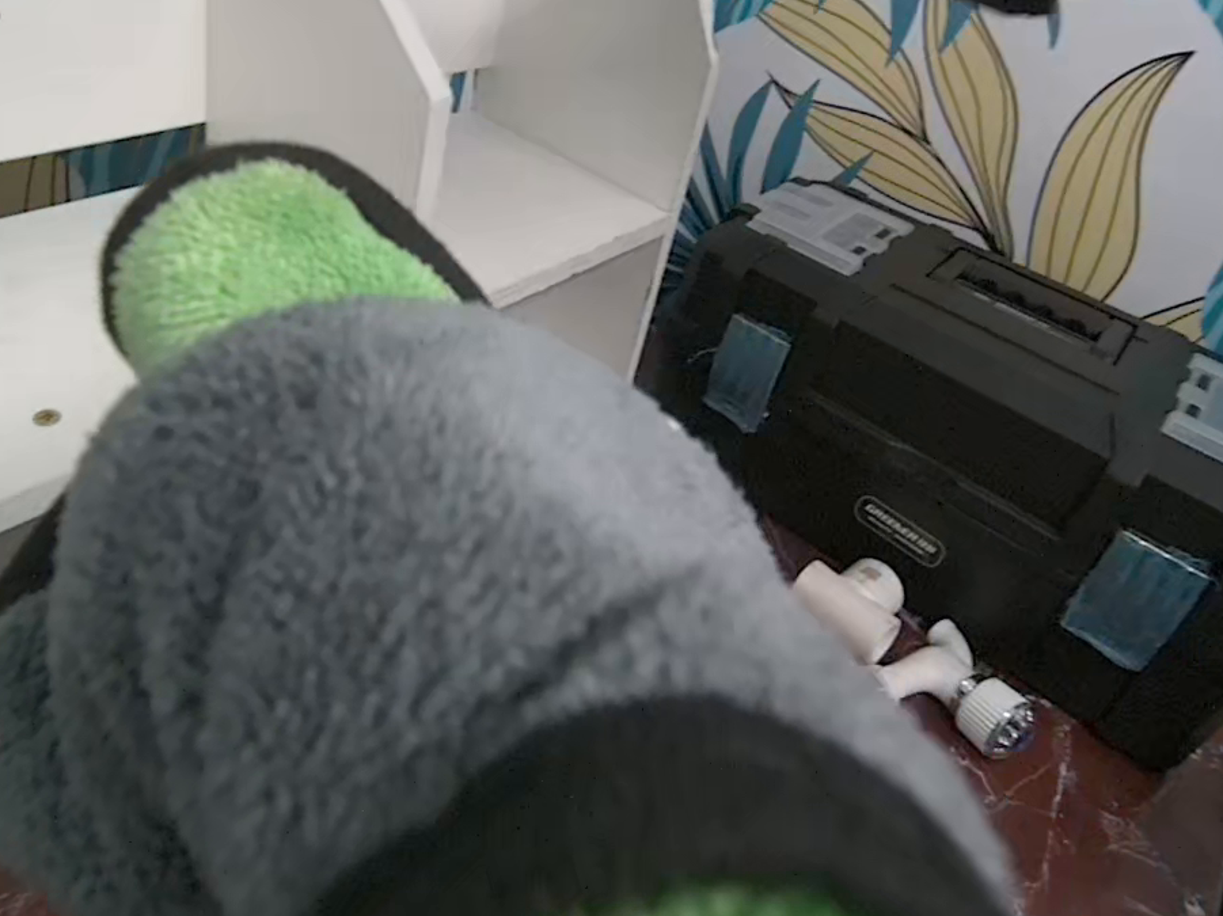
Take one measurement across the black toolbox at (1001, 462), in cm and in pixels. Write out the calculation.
Actual span ≈ 23.4 cm
Endpoints: (926, 619), (1081, 298)
Apparent span = √((1081 - 926)² + (619 - 298)²) = 356 px
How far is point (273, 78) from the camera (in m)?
0.366
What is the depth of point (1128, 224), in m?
0.648
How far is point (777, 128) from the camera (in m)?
0.814
